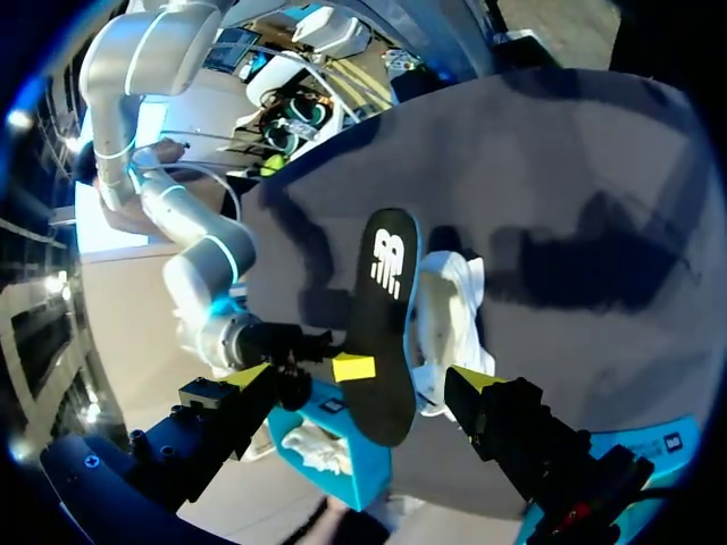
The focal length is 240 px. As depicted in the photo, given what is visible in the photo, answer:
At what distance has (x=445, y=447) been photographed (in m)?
0.397

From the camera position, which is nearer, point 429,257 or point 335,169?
point 429,257

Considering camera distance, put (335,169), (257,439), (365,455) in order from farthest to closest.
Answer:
(257,439) → (335,169) → (365,455)

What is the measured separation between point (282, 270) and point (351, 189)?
0.344 meters

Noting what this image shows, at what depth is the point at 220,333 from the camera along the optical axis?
28.8cm

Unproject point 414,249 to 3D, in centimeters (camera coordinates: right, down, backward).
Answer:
(4.4, -2.4, -19.8)

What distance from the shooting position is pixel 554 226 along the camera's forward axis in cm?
26.2

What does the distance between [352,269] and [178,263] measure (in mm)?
346

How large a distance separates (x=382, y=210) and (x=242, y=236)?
27.3 cm

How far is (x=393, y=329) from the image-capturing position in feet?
0.693

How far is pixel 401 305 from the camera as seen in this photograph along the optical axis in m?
0.206

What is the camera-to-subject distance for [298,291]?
0.657 meters

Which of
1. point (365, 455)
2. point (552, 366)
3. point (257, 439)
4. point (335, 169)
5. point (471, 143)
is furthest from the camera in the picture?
point (257, 439)

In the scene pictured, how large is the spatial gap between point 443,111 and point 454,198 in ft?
0.566

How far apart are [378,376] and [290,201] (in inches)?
22.76

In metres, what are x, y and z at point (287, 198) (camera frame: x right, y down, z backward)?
(-0.217, -0.235, -0.659)

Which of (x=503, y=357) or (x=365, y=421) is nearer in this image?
(x=365, y=421)

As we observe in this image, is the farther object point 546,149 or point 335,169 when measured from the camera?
point 335,169

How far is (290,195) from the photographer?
649mm

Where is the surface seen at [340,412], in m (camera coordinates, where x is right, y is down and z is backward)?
(-0.047, 0.295, -0.467)

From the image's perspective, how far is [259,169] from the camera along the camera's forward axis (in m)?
1.558

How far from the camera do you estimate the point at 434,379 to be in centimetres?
29.8

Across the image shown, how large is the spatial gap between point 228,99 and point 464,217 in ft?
7.838
